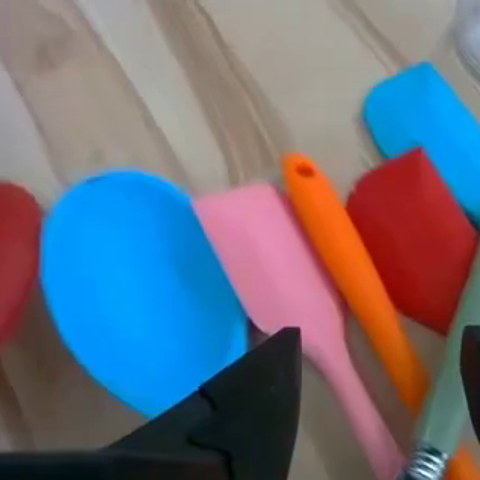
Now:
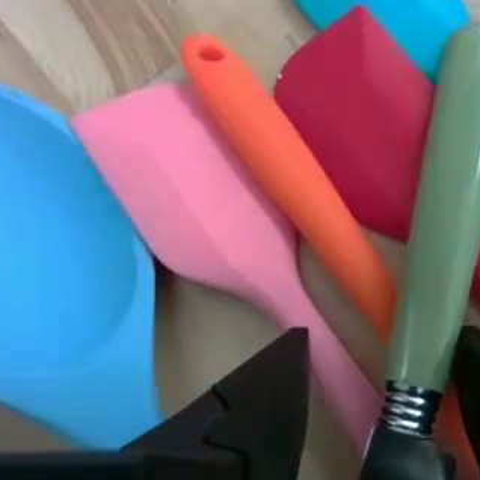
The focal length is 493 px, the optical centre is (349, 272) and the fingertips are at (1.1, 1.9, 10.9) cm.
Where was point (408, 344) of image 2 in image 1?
[432, 413]
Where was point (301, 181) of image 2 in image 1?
[358, 274]
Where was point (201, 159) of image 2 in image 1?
[290, 246]
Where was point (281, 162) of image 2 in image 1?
[348, 260]
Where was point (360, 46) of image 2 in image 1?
[417, 179]
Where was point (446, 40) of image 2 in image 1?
out of view
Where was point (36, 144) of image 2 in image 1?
[179, 220]
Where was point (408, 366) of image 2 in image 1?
[430, 430]
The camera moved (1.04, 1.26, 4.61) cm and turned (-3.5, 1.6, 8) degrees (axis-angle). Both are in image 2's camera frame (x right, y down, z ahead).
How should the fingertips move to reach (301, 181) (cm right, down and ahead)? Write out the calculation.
In image 1: (358, 274)
Lens distortion: small
With the camera's turn undone = (358, 274) rotated by (3.5, -1.6, -8) degrees = (342, 244)
Parallax in y = 244 - 181 = 63 px
Pixels from centre = 244 - 272 = -28 px
Depth = (focal length × move down - pixels from centre × move ahead) / parallax = (493 × 1.26 - (-28) × 4.61) / 63 = (621.18 - (-129.08)) / 63 = 750.26 / 63 = 11.9 cm
Right of the camera = (x - centre x) × depth / focal length = (301 - 349) × 11.9 / 493 = -1.2 cm
Down from the camera = (y - centre y) × depth / focal length = (181 - 272) × 11.9 / 493 = -2.2 cm
From the fingertips = (right, down, depth) - fingertips = (-1.2, -2.2, 11.9) - (1.1, 1.9, 10.9) = (-2.3, -4.1, 1.0) cm
Between the fingers? no
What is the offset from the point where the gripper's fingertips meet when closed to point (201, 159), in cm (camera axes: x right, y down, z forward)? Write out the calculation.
In image 1: (290, 246)
Lens distortion: small
With the camera's turn undone = (290, 246) rotated by (3.5, -1.6, -8) degrees = (271, 225)
Parallax in x = 271 - 201 = 70 px
Pixels from centre = 271 - 349 = -78 px
Depth = (focal length × move right - pixels from centre × move ahead) / parallax = (493 × 1.04 - (-78) × 4.61) / 70 = (512.72 - (-359.58)) / 70 = 872.3 / 70 = 12.5 cm
Right of the camera = (x - centre x) × depth / focal length = (201 - 349) × 12.5 / 493 = -3.8 cm
Down from the camera = (y - centre y) × depth / focal length = (159 - 272) × 12.5 / 493 = -2.9 cm
From the fingertips = (right, down, depth) - fingertips = (-3.8, -2.9, 12.5) - (1.1, 1.9, 10.9) = (-4.9, -4.8, 1.6) cm
Between the fingers? no
